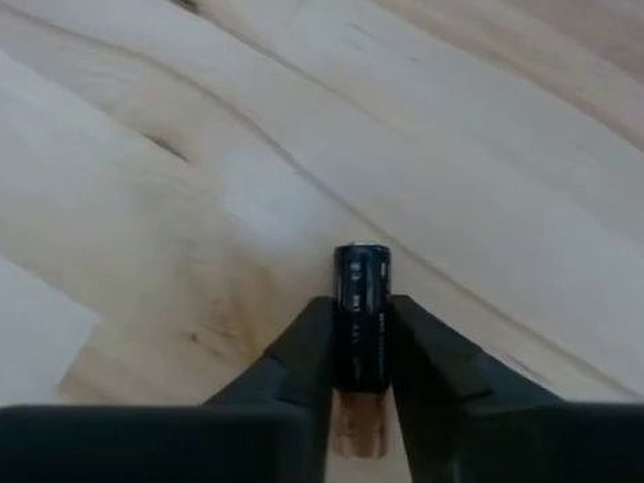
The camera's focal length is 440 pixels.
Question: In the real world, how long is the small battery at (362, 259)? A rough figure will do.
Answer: 3 cm

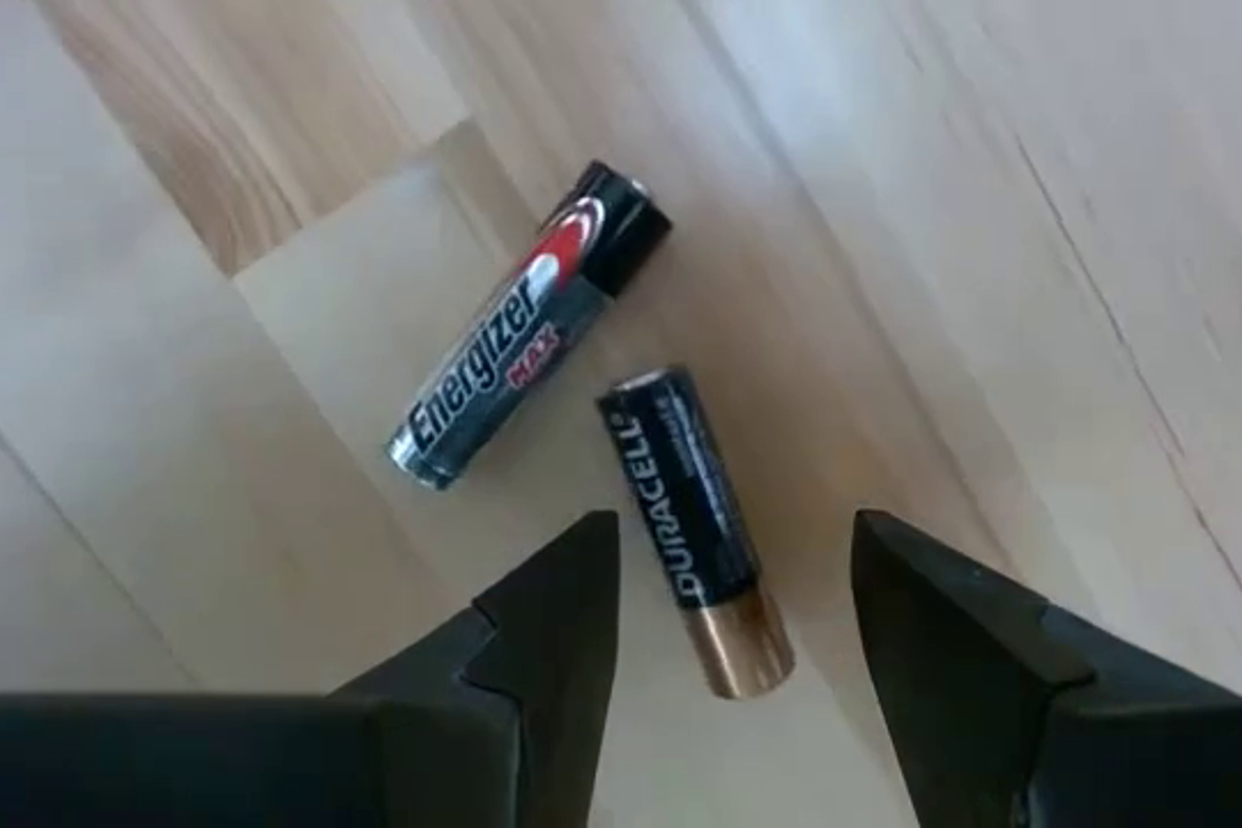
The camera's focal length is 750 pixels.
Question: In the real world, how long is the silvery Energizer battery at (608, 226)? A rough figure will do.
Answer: 5 cm

